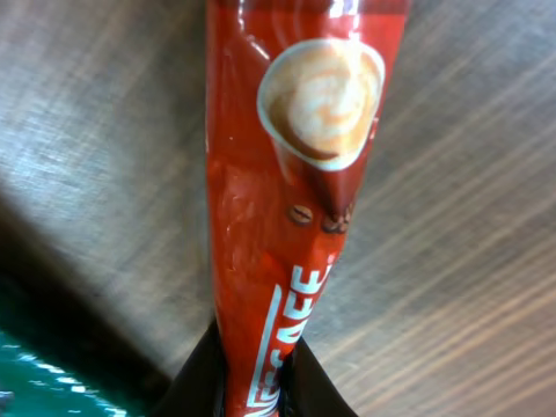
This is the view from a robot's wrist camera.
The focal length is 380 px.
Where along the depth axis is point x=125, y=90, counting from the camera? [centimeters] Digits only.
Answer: 6.0
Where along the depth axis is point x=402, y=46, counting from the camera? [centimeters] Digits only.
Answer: 6.2
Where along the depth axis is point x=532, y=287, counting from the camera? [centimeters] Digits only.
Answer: 10.1
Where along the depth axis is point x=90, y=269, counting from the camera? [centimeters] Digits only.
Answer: 7.9
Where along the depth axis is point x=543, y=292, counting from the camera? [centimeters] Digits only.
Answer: 10.3
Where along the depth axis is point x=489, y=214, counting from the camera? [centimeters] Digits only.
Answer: 8.5
